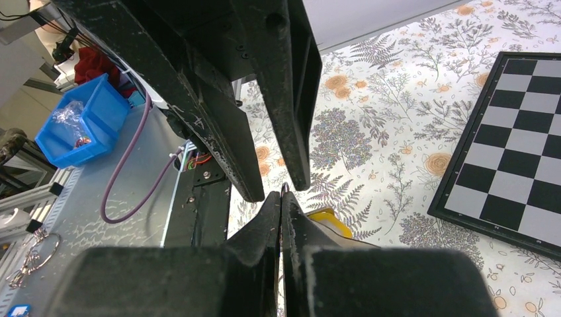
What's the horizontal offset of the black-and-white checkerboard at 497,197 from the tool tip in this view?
right by 0.248 meters
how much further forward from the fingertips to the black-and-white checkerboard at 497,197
0.096 meters
